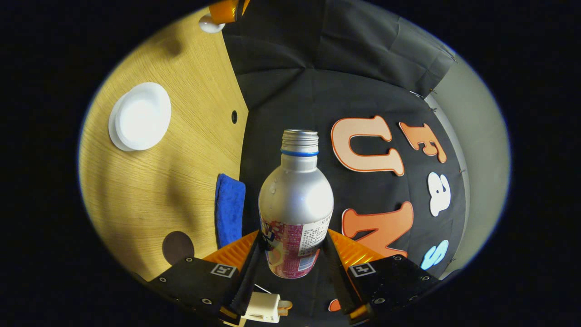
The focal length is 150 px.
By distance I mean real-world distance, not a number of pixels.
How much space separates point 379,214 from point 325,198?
18.22 inches

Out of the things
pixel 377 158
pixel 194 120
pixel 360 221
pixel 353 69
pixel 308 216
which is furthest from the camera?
pixel 353 69

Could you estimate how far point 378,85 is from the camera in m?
0.67

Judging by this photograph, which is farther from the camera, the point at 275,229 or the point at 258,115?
the point at 258,115

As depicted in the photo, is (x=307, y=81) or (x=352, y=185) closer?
(x=352, y=185)

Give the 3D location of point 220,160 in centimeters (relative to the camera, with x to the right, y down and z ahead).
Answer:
(-23.6, -2.5, 44.1)

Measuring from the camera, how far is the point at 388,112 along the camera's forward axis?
0.64 metres

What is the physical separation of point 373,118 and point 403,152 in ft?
0.79

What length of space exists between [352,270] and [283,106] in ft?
2.43

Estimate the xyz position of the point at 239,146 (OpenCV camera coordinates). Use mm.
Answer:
(-226, -101, 595)

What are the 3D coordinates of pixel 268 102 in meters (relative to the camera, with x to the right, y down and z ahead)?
(-0.121, -0.382, 0.694)

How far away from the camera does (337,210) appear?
18.27 inches

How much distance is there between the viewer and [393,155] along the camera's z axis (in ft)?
1.70

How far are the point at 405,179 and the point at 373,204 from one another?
20.3 cm

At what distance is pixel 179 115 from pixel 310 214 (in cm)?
36.5

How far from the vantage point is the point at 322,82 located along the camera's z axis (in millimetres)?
669

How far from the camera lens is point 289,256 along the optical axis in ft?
0.34

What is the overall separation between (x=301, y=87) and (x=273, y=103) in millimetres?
182

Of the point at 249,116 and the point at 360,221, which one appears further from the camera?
the point at 249,116

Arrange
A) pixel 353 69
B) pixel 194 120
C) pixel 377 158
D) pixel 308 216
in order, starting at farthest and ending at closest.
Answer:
pixel 353 69 → pixel 377 158 → pixel 194 120 → pixel 308 216

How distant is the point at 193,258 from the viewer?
0.06m

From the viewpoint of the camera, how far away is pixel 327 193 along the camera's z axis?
101 mm

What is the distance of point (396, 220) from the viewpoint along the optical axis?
0.40 meters
